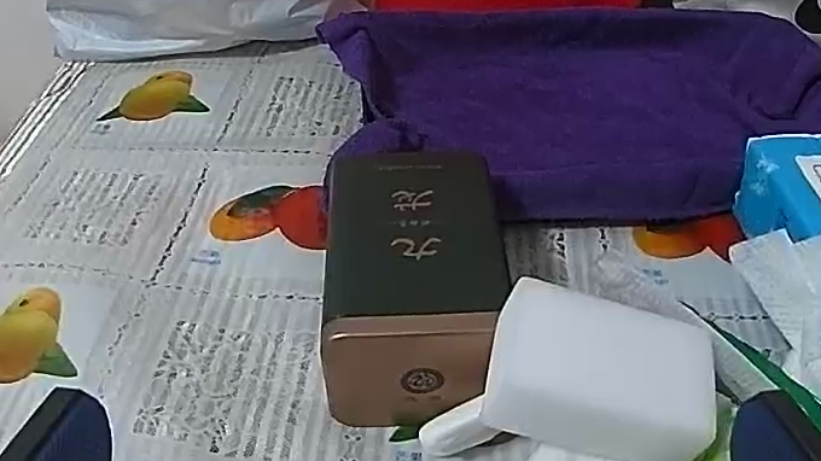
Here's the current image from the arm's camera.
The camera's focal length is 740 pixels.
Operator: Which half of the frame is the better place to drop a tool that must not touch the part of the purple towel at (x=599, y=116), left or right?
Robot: Left.
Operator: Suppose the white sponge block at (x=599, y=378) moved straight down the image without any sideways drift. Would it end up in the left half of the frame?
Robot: No.
